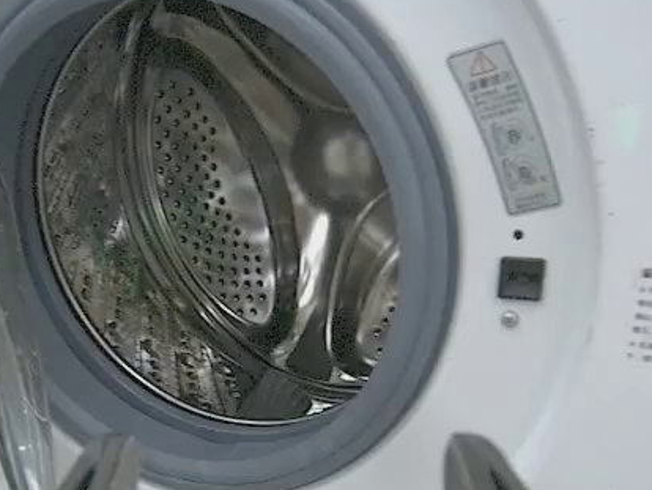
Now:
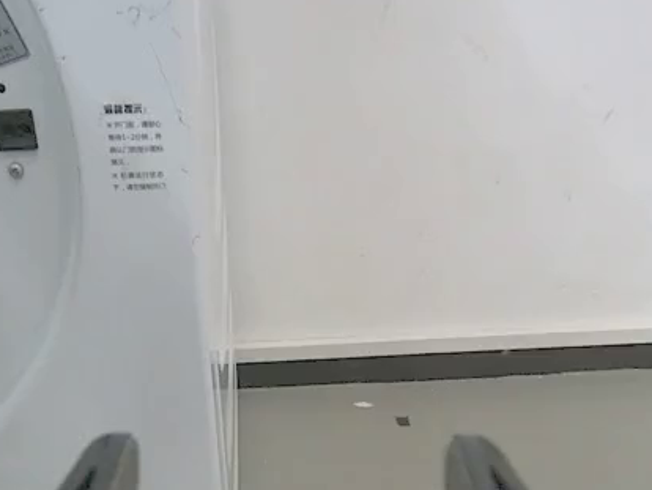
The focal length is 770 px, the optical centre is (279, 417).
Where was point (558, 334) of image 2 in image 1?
out of view
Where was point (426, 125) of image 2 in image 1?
out of view
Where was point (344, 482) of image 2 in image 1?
out of view
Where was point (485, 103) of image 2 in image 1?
out of view
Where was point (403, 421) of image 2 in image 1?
out of view
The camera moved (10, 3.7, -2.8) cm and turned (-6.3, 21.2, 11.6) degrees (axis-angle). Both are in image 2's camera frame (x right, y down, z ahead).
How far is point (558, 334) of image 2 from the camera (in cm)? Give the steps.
Same point in image 1: out of view, so can't triangulate
Depth ≈ 103.9 cm
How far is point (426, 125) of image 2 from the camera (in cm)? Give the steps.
Same point in image 1: out of view, so can't triangulate
Depth ≈ 89.0 cm
